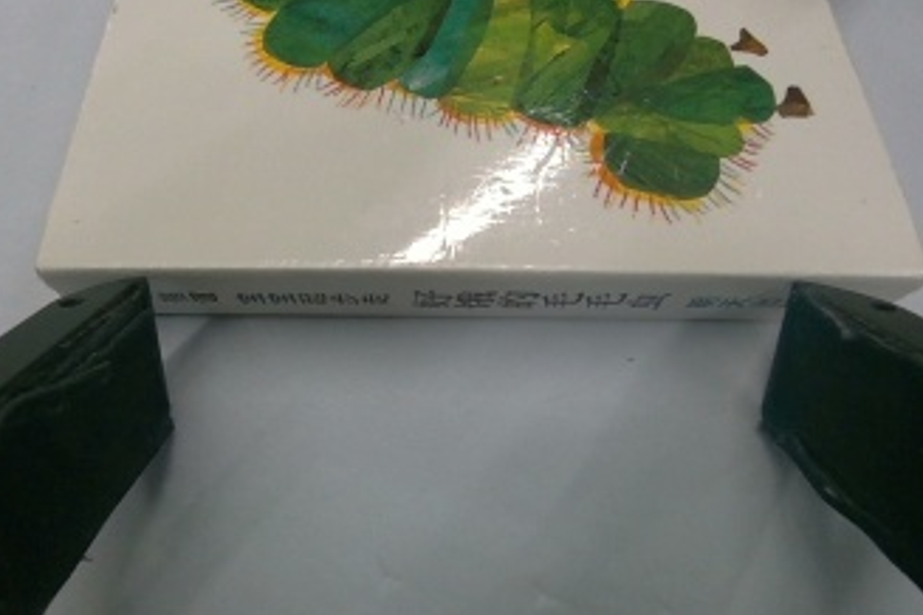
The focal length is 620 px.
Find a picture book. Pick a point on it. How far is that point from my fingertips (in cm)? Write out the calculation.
Where the fingertips would meet: pixel (481, 321), depth ≈ 11.2 cm
Picture book: pixel (492, 184), depth ≈ 9.3 cm
Forward = object depth - fingertip depth = 9.3 - 11.2 = -1.9 cm
Right of the fingertips ≈ 0.0 cm
Down from the fingertips ≈ -2.1 cm
Straight-line distance = sqrt(forward^2 + right^2 + down^2) = sqrt((-1.9)^2 + 0.0^2 + (-2.1)^2) = 2.8 cm
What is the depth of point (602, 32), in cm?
10.6
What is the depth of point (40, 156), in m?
0.11
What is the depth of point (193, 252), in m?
0.09
